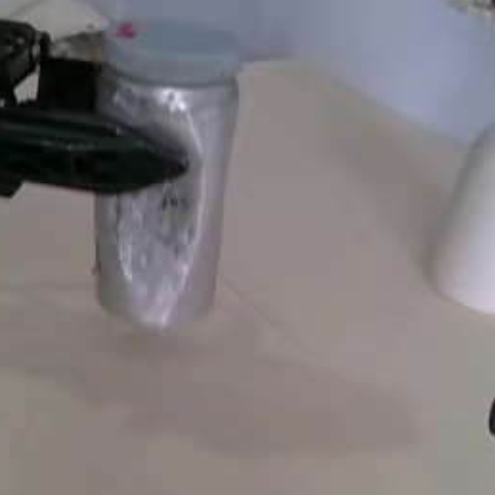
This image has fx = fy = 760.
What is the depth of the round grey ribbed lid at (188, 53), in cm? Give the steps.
Actual size ≈ 5.2 cm
Edges: (105, 47), (242, 57)
Size in the image = √((242 − 105)² + (57 − 47)²) = 137 px
Distance = focal length × actual size ÷ size in the image = 760 × 5.2 ÷ 137 = 28.8 cm
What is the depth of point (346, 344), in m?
0.460
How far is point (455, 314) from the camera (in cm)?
50.4
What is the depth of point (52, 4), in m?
1.178
